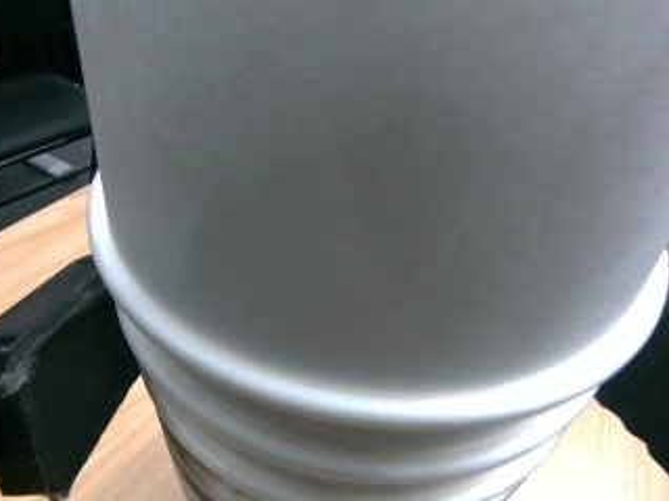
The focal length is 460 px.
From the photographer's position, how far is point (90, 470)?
27.2 cm

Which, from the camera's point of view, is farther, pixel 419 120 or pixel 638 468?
pixel 638 468

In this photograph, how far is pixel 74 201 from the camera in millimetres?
482

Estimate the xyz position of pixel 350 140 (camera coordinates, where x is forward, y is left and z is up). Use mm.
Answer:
(38, -1, 9)

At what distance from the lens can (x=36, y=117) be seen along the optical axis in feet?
3.264

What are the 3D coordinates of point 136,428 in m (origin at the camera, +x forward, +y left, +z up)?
(0.295, 0.132, -0.119)

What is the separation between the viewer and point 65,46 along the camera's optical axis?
5.726ft

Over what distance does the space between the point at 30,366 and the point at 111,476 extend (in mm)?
263

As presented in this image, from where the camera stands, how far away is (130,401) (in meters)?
0.309

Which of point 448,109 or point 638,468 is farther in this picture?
point 638,468

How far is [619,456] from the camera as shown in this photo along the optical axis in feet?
1.022

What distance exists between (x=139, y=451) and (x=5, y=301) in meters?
0.195

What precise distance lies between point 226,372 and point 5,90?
4.543 feet

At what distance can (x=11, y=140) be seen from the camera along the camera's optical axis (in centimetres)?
91.1

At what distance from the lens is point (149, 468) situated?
0.277 meters

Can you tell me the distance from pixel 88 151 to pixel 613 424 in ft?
6.082

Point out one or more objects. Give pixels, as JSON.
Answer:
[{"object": "cups", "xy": [391, 209]}]
